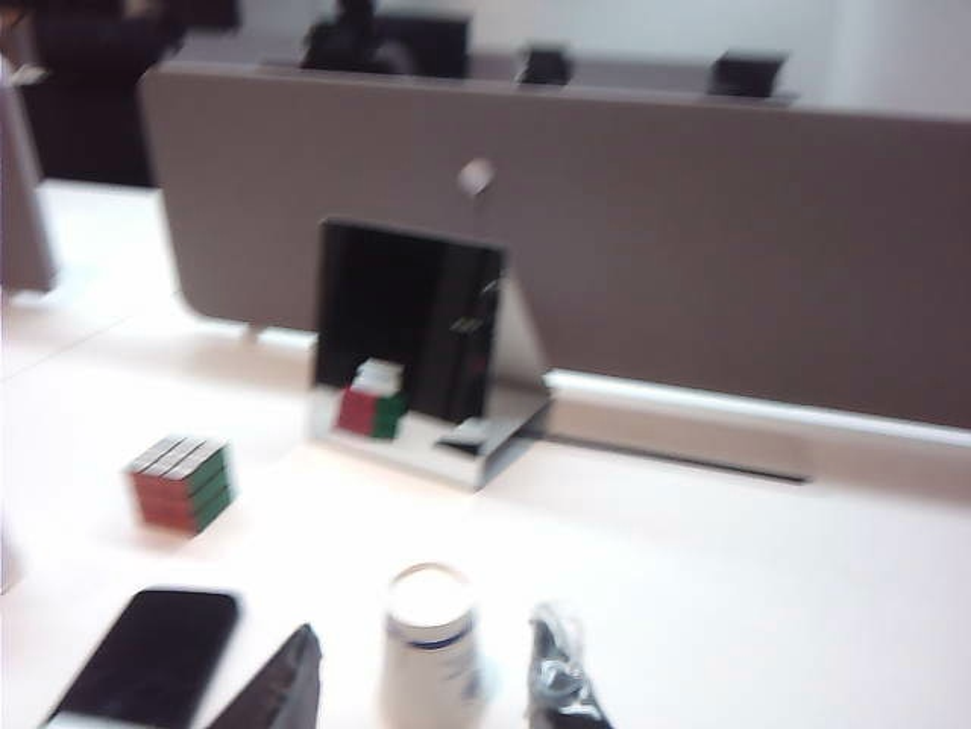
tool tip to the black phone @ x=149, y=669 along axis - 206 mm
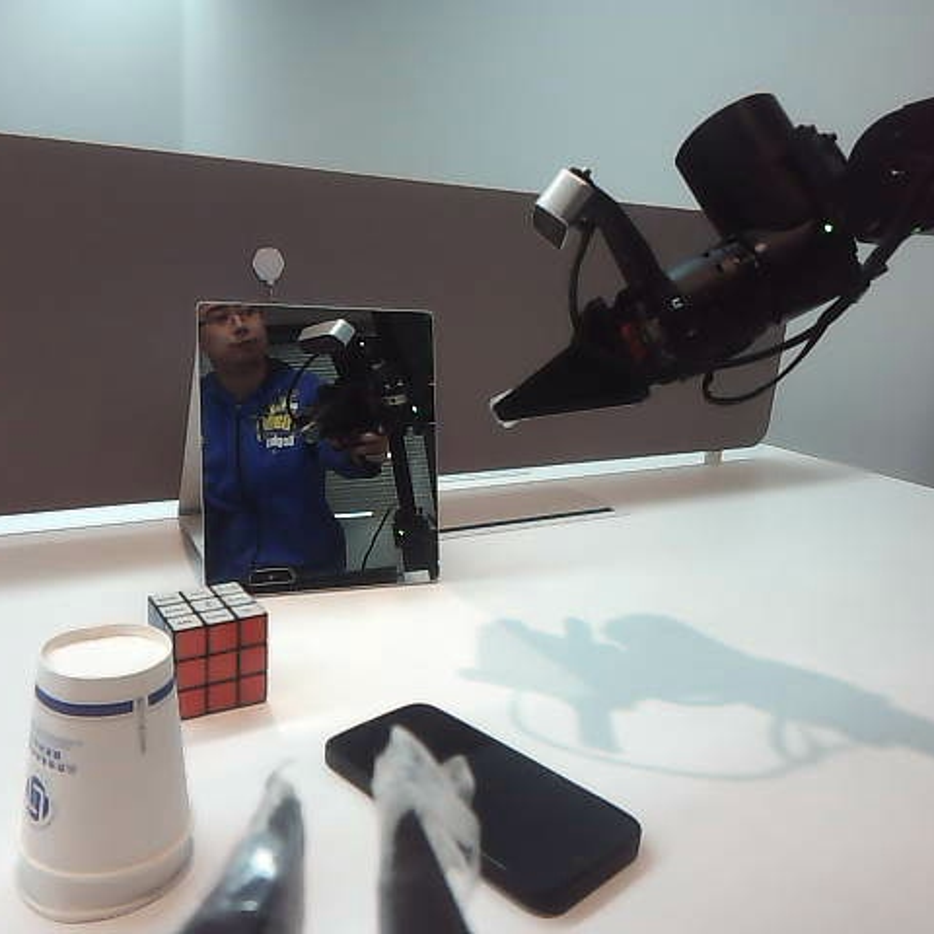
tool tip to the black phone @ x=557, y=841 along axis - 213 mm
